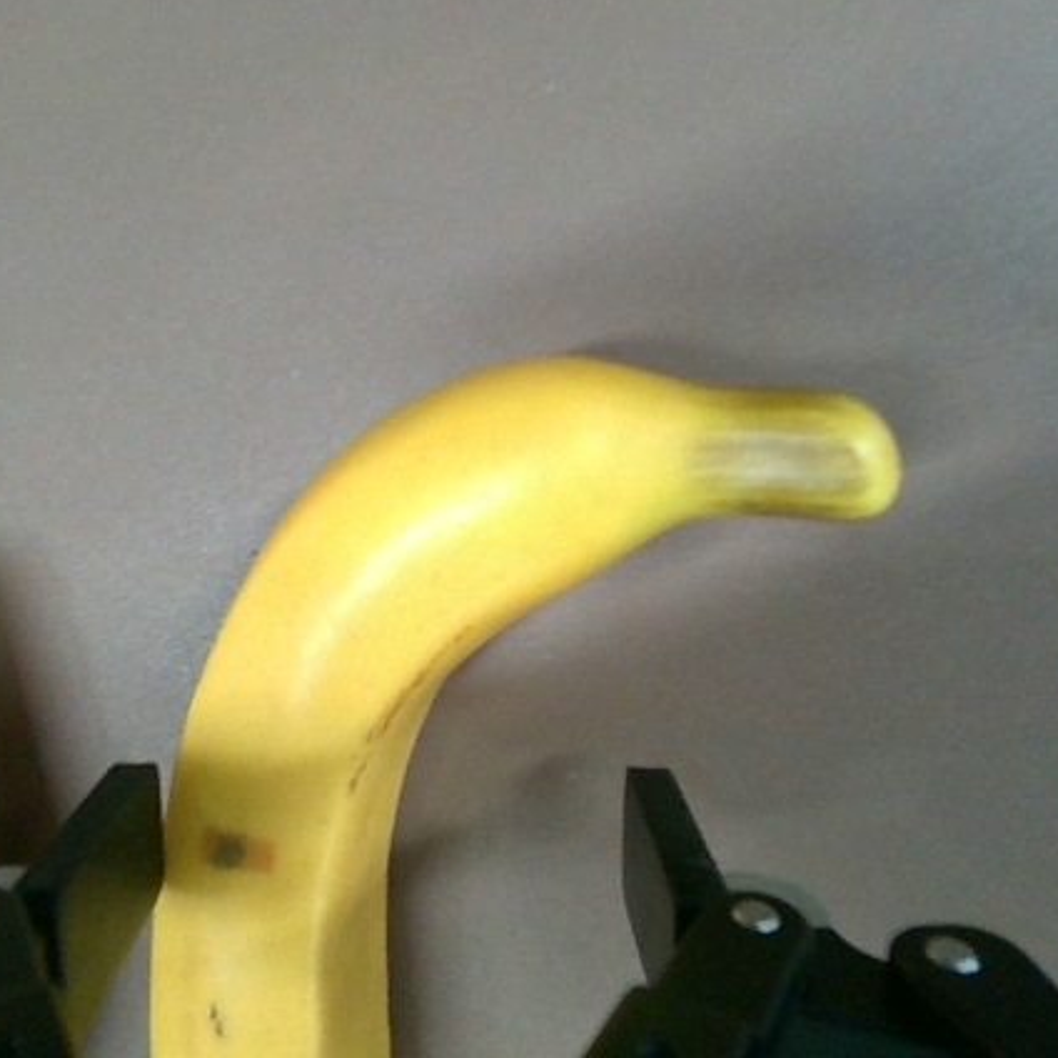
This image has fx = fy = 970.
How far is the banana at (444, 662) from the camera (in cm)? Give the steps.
Physical size ≈ 12.9 cm
Opposite edges: (149, 986), (700, 384)
Size in the image = sqrt((700 - 149)^2 + (986 - 384)^2) = 816 px
Distance from the camera = focal length * physical size / size in the image = 970 * 12.9 / 816 = 15.3 cm
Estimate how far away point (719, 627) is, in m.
0.169
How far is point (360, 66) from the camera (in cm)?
17.9
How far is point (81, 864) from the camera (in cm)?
12.3
